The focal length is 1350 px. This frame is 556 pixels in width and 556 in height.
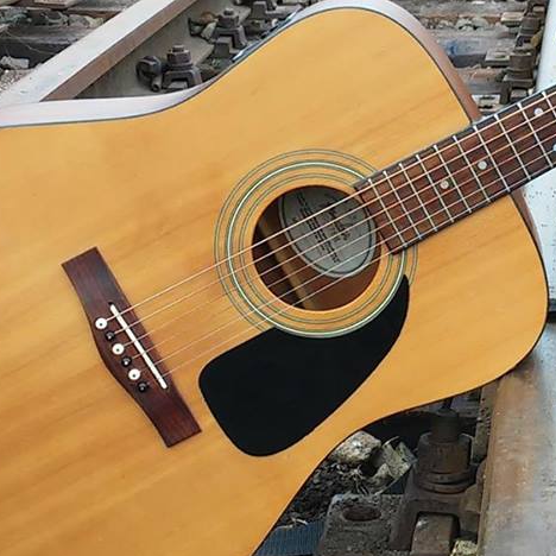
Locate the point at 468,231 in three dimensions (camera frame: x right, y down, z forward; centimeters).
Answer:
(23, -6, 168)

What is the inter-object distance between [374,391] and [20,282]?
0.46m

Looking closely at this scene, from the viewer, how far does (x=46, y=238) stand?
1.71m

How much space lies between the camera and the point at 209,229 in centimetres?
170

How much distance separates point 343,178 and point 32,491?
21.7 inches

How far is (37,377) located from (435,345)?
49 cm

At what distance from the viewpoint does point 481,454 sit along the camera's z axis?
1.88 m

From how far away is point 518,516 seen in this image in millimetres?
1510

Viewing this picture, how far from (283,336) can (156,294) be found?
17cm

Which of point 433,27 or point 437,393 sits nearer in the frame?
point 437,393

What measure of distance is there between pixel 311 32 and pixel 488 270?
366 millimetres

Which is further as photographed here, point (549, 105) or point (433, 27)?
point (433, 27)

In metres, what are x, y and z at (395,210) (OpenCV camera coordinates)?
(0.14, -0.08, 1.67)

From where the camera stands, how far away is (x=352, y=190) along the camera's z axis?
1.70 metres

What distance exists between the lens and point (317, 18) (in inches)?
66.0

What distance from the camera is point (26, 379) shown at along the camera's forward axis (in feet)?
5.56

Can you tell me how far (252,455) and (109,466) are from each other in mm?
178

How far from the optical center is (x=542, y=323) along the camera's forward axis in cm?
168

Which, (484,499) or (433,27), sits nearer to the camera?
(484,499)

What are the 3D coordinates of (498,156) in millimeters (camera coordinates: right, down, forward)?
(270, -150, 1674)

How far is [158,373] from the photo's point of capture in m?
1.68
